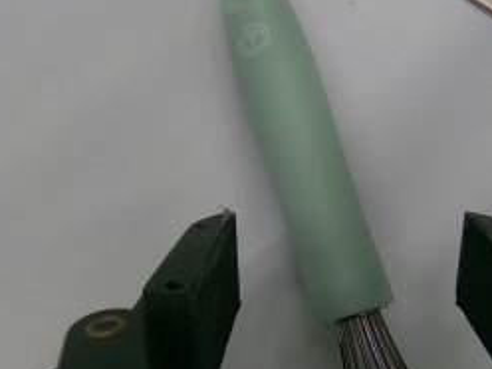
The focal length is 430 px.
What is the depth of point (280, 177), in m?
0.12
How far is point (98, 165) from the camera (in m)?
0.14
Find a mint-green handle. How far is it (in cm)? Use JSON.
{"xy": [348, 290], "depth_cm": 10.9}
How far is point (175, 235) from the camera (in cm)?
13.8
